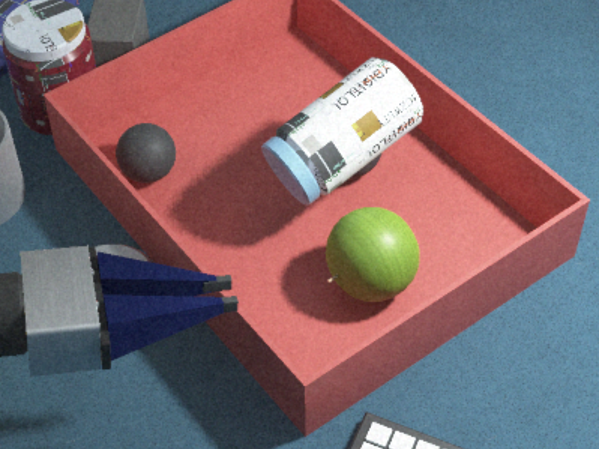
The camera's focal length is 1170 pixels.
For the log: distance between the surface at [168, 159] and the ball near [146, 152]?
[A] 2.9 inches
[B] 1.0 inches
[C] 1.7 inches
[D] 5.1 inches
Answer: B
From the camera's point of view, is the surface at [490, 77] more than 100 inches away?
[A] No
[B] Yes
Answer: A
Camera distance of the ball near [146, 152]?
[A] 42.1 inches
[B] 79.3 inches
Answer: A
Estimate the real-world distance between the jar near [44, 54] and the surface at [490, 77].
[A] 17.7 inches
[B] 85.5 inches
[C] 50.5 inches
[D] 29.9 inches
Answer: A
